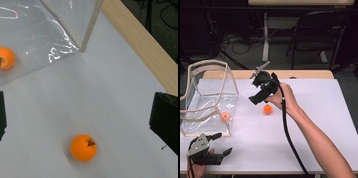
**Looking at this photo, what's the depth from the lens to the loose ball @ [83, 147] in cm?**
24

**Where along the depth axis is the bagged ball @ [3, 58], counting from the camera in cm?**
26

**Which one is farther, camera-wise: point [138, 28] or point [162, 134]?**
point [138, 28]

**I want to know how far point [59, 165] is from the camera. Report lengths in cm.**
25

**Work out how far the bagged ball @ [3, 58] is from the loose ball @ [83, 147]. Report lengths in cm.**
19

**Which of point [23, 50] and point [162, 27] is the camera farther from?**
point [162, 27]

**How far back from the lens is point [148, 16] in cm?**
140

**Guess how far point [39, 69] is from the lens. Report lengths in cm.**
30

